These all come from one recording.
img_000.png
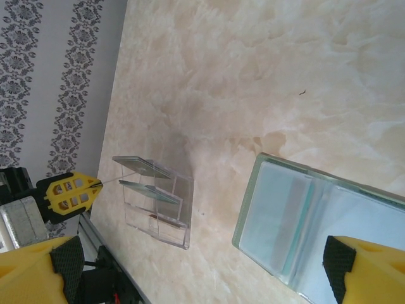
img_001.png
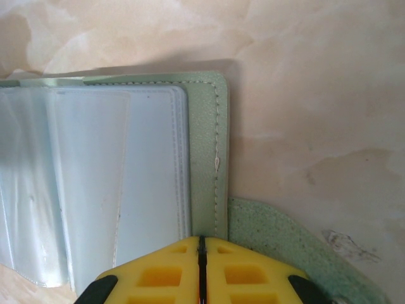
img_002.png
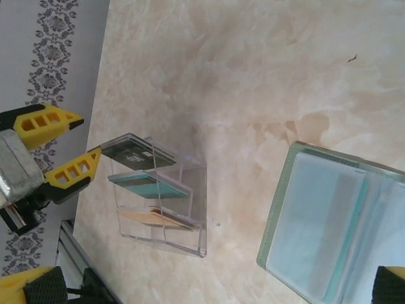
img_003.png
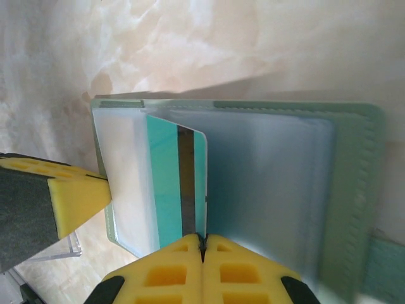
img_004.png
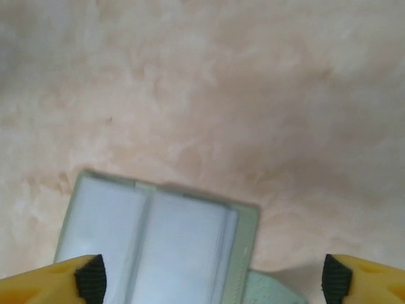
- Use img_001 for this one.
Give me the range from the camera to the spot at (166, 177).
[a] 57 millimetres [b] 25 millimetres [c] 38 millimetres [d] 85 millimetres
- [d] 85 millimetres
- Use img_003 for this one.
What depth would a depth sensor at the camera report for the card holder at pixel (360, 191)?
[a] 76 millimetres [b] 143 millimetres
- [a] 76 millimetres
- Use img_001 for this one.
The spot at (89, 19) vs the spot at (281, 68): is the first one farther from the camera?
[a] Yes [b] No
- [a] Yes
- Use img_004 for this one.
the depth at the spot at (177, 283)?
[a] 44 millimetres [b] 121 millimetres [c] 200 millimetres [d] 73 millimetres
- [c] 200 millimetres
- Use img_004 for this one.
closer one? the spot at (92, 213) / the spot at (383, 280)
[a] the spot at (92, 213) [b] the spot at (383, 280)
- [b] the spot at (383, 280)
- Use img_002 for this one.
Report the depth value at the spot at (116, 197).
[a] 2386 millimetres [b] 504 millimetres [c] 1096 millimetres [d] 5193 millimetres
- [b] 504 millimetres
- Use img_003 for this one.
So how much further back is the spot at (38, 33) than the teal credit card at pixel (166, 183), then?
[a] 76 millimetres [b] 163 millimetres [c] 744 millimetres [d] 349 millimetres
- [a] 76 millimetres
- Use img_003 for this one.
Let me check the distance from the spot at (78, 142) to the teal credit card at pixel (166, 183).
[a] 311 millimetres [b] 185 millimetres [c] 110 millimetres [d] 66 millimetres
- [c] 110 millimetres
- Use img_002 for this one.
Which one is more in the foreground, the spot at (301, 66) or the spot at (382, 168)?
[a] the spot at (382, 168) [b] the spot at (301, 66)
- [a] the spot at (382, 168)
